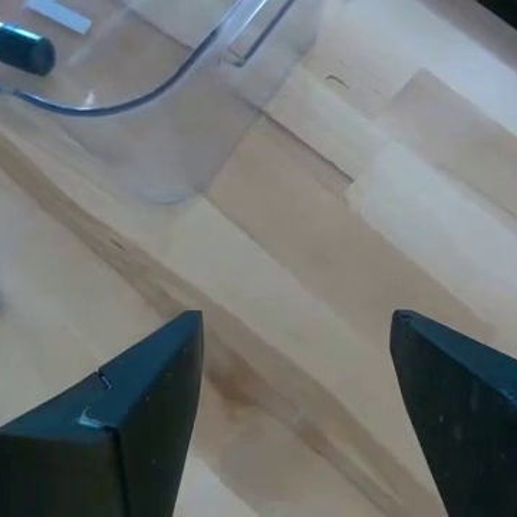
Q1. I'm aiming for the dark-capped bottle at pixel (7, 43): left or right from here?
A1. Left

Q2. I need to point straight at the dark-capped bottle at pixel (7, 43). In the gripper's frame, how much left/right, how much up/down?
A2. Left by 13.9 cm, then up by 7.4 cm

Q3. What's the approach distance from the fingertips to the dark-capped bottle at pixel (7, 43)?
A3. Approximately 15.7 cm

